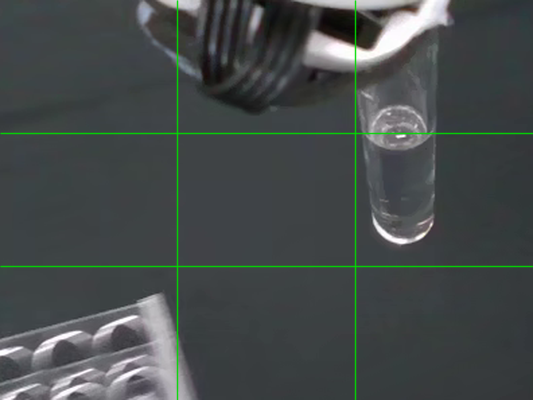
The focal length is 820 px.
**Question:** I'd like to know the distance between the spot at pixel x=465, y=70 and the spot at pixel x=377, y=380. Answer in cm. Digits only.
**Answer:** 23.8

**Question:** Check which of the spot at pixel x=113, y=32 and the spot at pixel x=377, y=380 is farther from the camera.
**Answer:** spot at pixel x=113, y=32

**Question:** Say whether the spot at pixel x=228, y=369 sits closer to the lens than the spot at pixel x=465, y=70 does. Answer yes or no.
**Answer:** Yes.

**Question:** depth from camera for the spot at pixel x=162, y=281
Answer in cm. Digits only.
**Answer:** 43.5

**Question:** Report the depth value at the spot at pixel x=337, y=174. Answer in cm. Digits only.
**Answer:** 48.7

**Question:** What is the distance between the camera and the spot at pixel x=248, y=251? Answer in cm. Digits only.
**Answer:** 44.9

